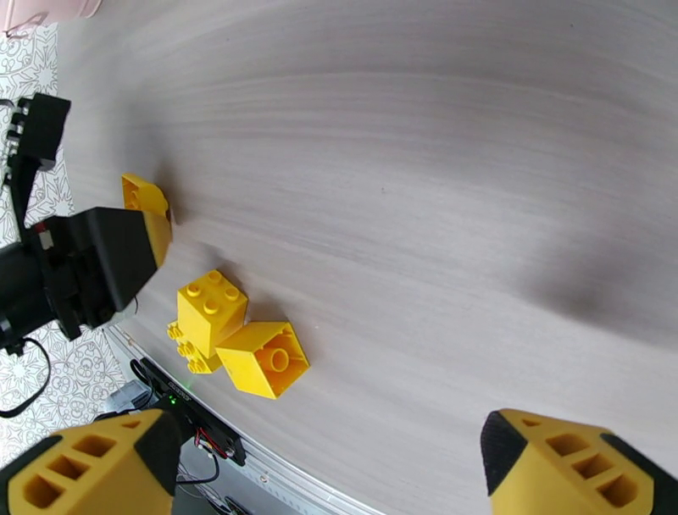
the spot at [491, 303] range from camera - 12.4 cm
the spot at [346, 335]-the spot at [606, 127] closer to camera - the spot at [606, 127]
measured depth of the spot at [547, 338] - 11.5 cm
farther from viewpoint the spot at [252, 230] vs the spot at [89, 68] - the spot at [89, 68]
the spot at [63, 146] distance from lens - 35.3 cm
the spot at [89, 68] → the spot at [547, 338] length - 40.5 cm
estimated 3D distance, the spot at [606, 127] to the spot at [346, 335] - 14.7 cm
